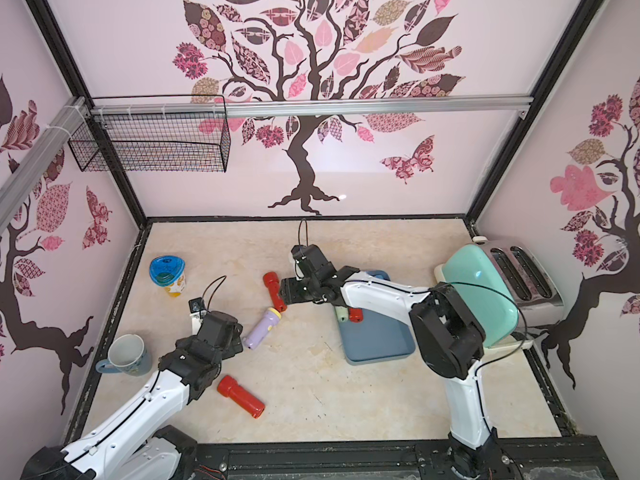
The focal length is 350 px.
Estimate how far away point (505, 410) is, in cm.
83.5
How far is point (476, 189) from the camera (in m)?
1.202
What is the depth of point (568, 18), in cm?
80.9
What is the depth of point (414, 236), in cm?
119.4
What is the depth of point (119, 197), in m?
1.145
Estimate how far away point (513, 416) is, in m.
0.819
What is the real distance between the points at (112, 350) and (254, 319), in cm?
35.7
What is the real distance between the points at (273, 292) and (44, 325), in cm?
55.1
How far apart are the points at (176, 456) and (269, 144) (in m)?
0.838
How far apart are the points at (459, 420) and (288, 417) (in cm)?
37.6
